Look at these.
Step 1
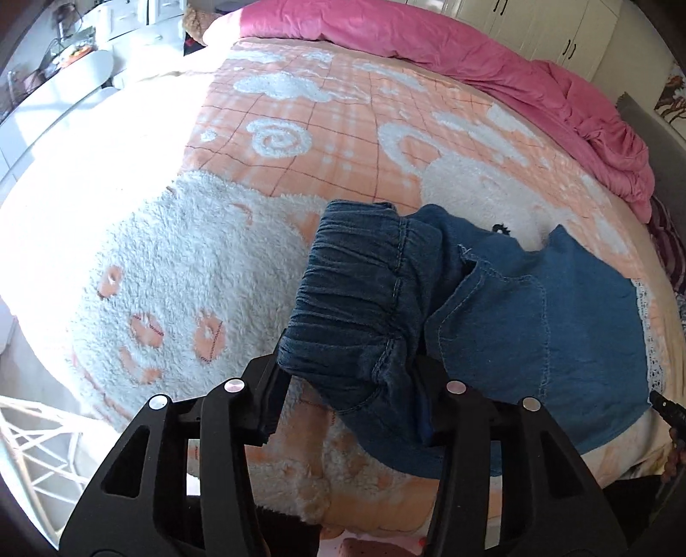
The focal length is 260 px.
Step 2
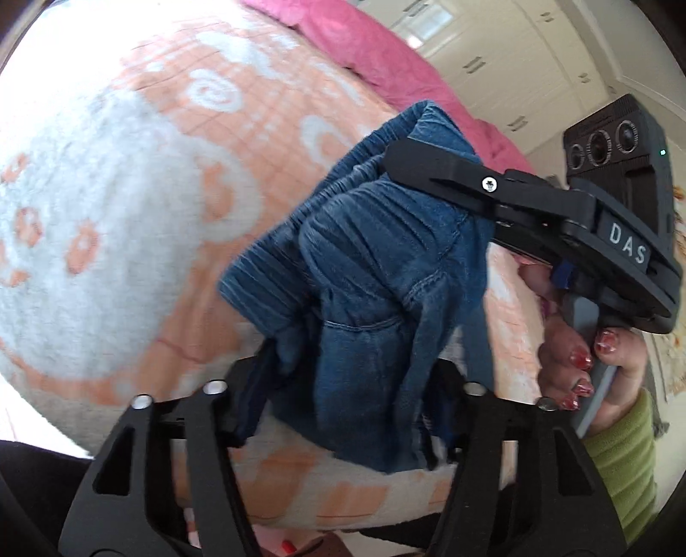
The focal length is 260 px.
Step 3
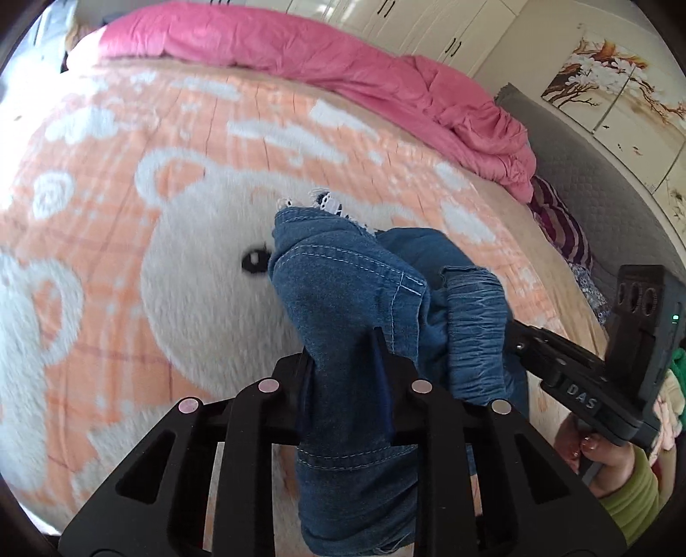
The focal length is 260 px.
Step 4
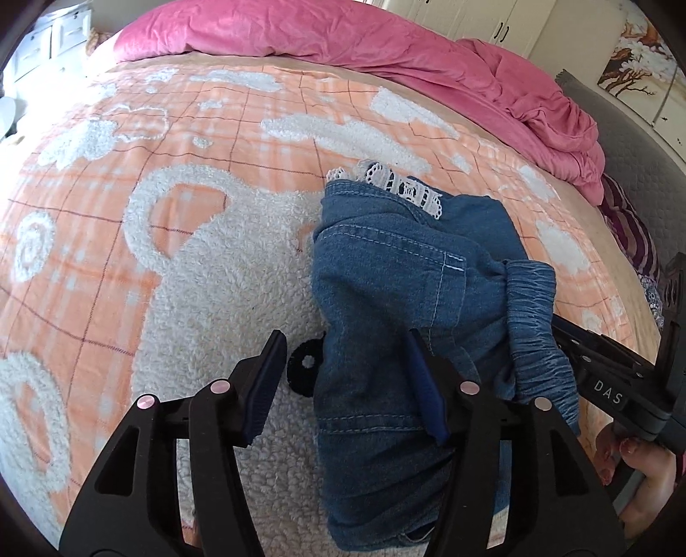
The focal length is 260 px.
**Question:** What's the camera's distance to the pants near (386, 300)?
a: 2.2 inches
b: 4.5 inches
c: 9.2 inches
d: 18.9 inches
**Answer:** b

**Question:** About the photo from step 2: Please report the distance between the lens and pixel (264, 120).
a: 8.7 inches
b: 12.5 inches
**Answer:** a

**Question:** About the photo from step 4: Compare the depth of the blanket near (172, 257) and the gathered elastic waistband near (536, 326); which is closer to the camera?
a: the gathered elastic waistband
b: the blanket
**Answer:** a

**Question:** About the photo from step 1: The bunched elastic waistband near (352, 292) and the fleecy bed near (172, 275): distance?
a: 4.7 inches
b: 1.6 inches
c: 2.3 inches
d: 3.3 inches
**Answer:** a

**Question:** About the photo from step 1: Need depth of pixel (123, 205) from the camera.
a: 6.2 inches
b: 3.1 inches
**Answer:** a

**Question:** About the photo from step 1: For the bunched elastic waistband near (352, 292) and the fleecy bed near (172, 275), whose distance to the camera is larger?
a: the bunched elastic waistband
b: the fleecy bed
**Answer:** b

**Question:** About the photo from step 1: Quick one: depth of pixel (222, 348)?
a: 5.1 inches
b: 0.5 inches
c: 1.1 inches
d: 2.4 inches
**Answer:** a

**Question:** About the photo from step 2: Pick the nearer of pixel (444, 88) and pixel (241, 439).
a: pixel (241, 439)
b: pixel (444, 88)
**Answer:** a

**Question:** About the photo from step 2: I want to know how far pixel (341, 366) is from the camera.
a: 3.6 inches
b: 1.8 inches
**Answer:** a

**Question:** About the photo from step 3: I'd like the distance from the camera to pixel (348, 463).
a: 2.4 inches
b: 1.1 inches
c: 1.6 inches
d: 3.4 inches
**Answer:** d

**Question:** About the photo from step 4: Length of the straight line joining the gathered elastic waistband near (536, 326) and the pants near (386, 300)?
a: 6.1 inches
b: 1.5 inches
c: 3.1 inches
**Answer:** c

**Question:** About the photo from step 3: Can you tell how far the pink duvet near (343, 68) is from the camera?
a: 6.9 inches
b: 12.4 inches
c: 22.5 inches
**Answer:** c

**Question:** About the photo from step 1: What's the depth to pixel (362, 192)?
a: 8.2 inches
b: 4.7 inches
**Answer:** a

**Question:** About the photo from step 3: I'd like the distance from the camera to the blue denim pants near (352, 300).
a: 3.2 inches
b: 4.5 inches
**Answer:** b

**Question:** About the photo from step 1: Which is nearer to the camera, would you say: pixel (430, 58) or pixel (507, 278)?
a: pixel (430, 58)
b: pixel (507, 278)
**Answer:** b

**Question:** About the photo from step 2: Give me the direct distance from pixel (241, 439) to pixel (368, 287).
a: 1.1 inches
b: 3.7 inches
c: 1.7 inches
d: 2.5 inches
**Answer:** d

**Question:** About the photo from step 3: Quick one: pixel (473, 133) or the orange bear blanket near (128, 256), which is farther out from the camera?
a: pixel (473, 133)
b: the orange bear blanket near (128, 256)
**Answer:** a

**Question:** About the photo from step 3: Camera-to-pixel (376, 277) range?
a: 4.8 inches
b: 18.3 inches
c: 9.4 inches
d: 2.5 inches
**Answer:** a

